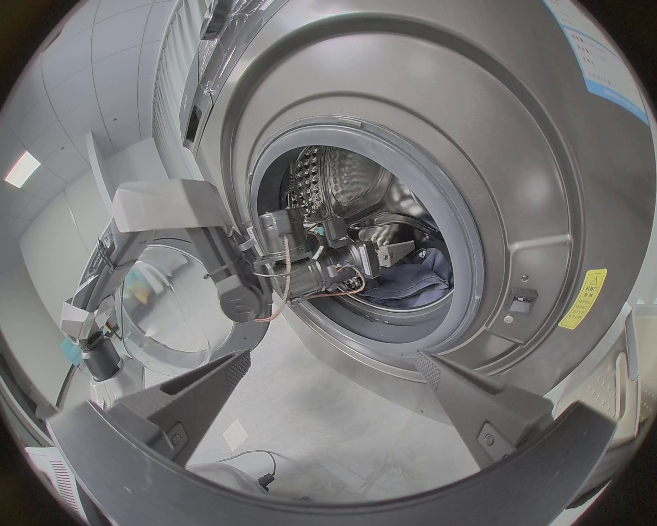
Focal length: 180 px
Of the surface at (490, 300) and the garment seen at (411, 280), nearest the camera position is the surface at (490, 300).
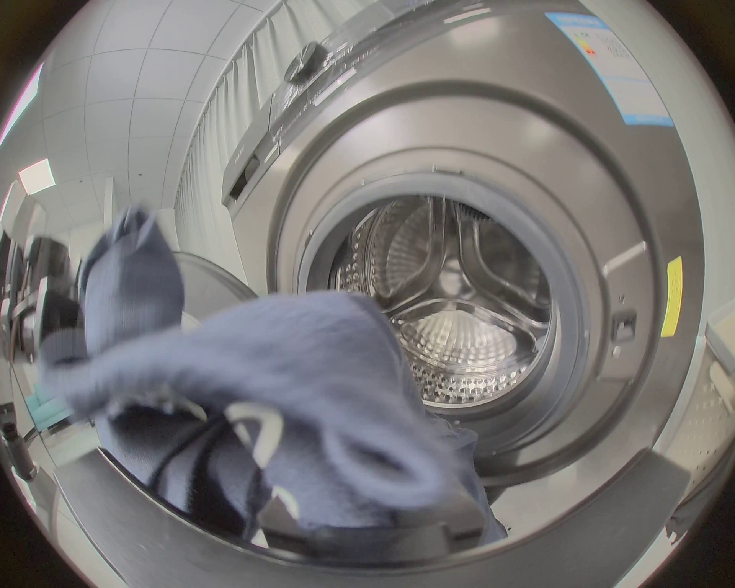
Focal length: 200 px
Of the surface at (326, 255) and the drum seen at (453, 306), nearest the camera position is the surface at (326, 255).
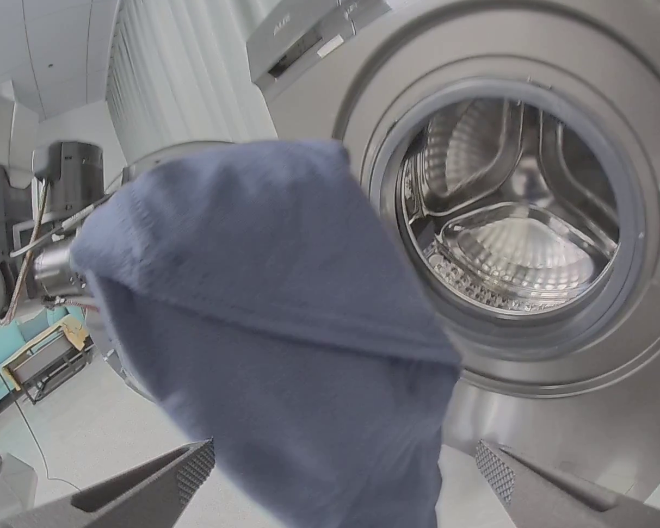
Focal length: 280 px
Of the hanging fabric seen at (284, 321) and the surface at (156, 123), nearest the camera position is the hanging fabric seen at (284, 321).
